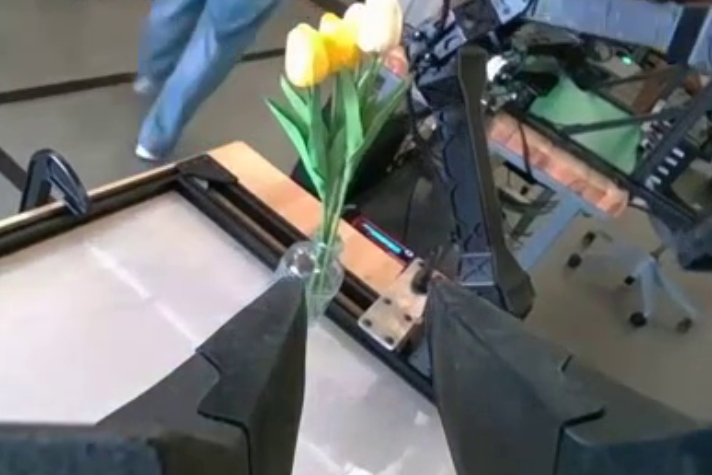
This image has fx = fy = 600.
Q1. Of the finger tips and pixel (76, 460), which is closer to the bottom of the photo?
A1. Pixel (76, 460) is closer to the bottom edge than the finger tips.

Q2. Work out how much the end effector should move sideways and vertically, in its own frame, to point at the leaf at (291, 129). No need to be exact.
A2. Move 3 centimeters to the left and 6 centimeters down.

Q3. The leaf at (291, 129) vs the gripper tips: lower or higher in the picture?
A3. In the picture, the leaf at (291, 129) appears higher than the gripper tips.

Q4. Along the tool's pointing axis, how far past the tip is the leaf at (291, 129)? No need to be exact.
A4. It's 41 centimeters.

